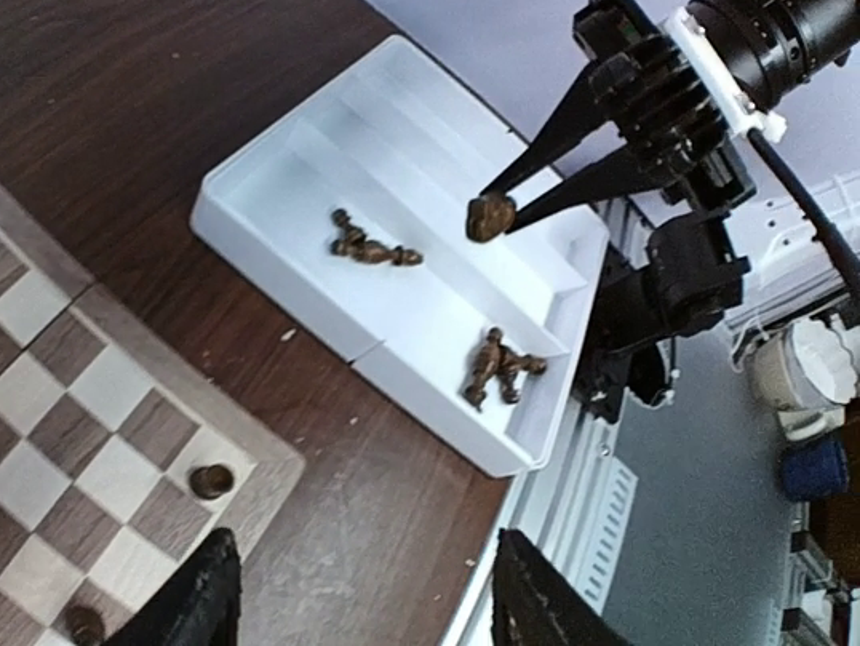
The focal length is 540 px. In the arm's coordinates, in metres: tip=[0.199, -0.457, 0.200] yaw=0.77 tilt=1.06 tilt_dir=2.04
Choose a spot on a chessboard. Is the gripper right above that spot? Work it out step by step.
Chessboard: at (23, 434)
Spot straight below the gripper: (194, 561)
Error right in the image ≈ -0.091 m
Error up in the image ≈ 0.042 m
Image right, in the arm's axes = (cos(yaw), sin(yaw)) = (cos(0.77), sin(0.77)) = (0.718, 0.696)
Image up, in the arm's axes = (-sin(yaw), cos(yaw)) = (-0.696, 0.718)
Move = error right × image right + error up × image up = -0.091 × (0.718, 0.696) + 0.042 × (-0.696, 0.718) = (-0.095, -0.033) m
Goal = tip + move = (0.199, -0.457) + (-0.095, -0.033) = (0.104, -0.490) m
Distance to move = √((-0.095)² + (-0.033)²) = 0.101 m
Lined up (within 0.02 m)? 0.101 ≥ 0.02, so no
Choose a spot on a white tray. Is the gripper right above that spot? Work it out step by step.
White tray: at (392, 143)
Spot straight below the gripper: (194, 561)
Error right in the image ≈ 0.109 m
Error up in the image ≈ 0.318 m
Image right, in the arm's axes = (cos(yaw), sin(yaw)) = (cos(0.77), sin(0.77)) = (0.718, 0.696)
Image up, in the arm's axes = (-sin(yaw), cos(yaw)) = (-0.696, 0.718)
Move = error right × image right + error up × image up = 0.109 × (0.718, 0.696) + 0.318 × (-0.696, 0.718) = (-0.143, 0.304) m
Goal = tip + move = (0.199, -0.457) + (-0.143, 0.304) = (0.056, -0.153) m
Distance to move = √((-0.143)² + 0.304²) = 0.336 m
Lined up (within 0.02 m)? 0.336 ≥ 0.02, so no
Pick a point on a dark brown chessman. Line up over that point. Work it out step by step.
Dark brown chessman: at (488, 358)
Spot straight below the gripper: (194, 561)
Error right in the image ≈ 0.178 m
Error up in the image ≈ 0.141 m
Image right, in the arm's axes = (cos(yaw), sin(yaw)) = (cos(0.77), sin(0.77)) = (0.718, 0.696)
Image up, in the arm's axes = (-sin(yaw), cos(yaw)) = (-0.696, 0.718)
Move = error right × image right + error up × image up = 0.178 × (0.718, 0.696) + 0.141 × (-0.696, 0.718) = (0.030, 0.225) m
Goal = tip + move = (0.199, -0.457) + (0.030, 0.225) = (0.229, -0.232) m
Distance to move = √(0.030² + 0.225²) = 0.227 m
Already lined up (within 0.02 m)? 0.227 ≥ 0.02, so no
